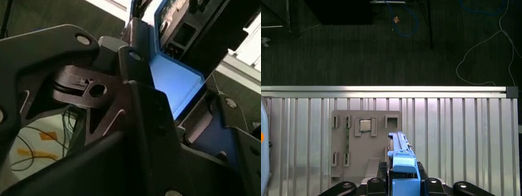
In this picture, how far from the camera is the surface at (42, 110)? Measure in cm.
10.9 cm
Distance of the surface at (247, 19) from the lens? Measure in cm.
11.8 cm
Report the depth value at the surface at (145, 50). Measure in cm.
13.3 cm
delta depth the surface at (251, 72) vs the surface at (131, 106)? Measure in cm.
44.9 cm
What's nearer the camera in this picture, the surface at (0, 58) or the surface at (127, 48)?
The surface at (0, 58)
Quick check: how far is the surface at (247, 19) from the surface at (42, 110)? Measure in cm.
8.4 cm
